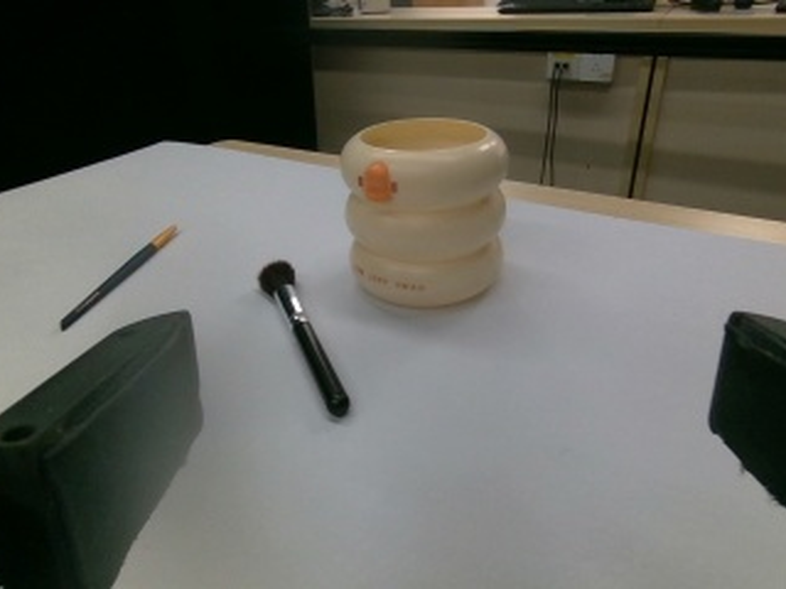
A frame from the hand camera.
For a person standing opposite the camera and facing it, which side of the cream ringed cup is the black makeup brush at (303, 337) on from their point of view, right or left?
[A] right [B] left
A
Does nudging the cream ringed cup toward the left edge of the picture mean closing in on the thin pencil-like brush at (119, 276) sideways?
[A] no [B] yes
B
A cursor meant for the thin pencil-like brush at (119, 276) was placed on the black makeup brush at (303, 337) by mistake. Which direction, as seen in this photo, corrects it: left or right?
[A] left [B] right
A
